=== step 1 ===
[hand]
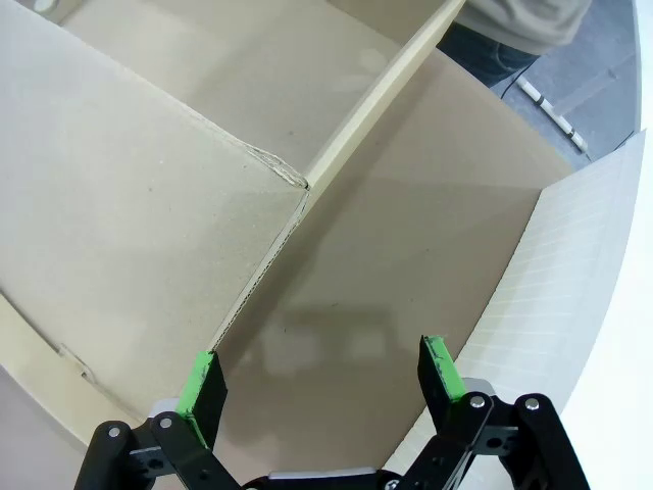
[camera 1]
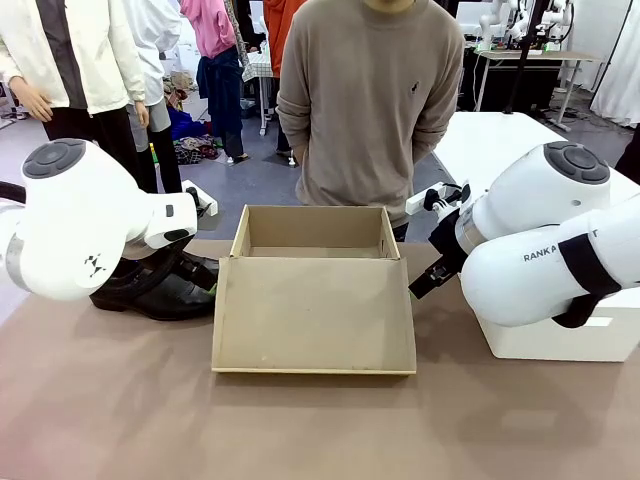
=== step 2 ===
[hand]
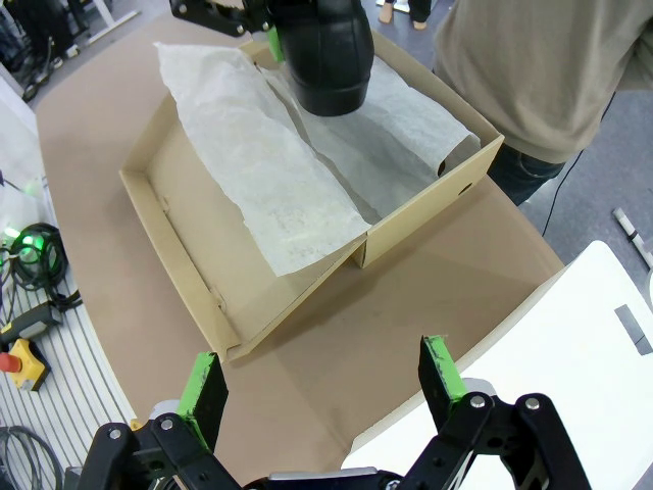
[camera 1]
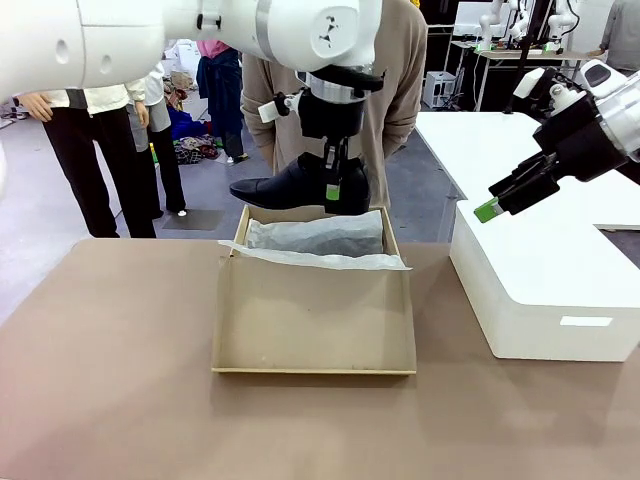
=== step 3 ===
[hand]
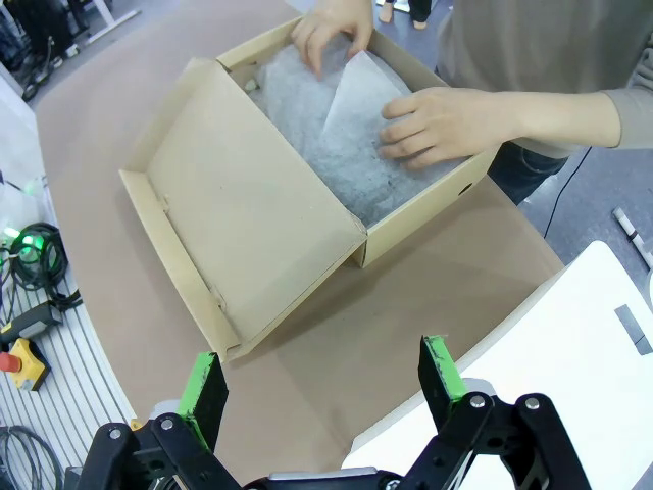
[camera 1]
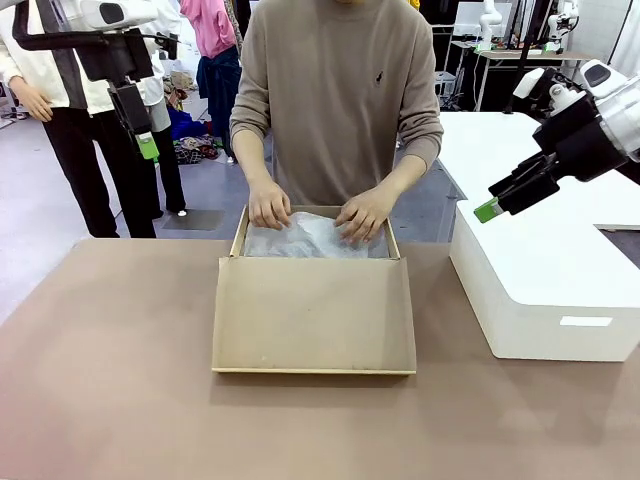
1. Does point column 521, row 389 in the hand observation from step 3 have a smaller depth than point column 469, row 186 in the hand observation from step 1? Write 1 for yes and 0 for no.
0
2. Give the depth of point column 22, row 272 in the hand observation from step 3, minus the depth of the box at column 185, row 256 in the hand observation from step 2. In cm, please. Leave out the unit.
10.6
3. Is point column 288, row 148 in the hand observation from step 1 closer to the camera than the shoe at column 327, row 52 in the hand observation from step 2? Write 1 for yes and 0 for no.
0
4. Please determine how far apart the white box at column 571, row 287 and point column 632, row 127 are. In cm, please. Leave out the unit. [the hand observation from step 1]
223.8
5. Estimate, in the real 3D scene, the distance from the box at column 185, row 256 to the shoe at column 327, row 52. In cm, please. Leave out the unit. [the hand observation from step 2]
34.4
